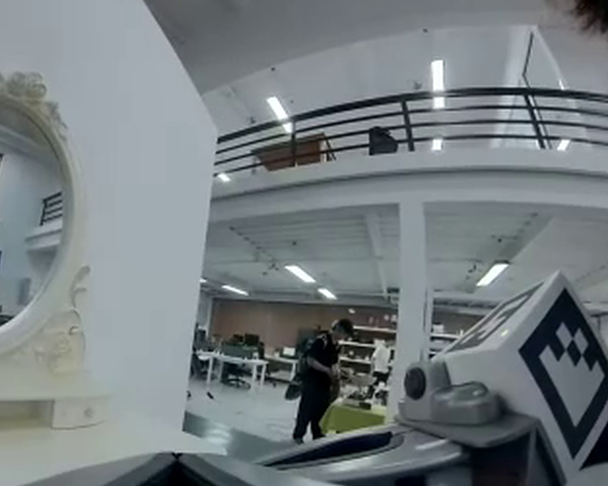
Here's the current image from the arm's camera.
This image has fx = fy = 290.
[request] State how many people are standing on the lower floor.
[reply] Just one person
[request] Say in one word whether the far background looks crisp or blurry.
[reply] Blurry
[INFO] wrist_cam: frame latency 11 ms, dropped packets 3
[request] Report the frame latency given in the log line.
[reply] 11 ms
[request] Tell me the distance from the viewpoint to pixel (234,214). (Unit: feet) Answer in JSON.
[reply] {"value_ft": 11.8}
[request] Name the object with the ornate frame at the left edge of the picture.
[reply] It is a mirror with a cream-coloured decorative frame.
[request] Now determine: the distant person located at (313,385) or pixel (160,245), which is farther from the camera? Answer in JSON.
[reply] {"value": "distant person located at (313,385)"}
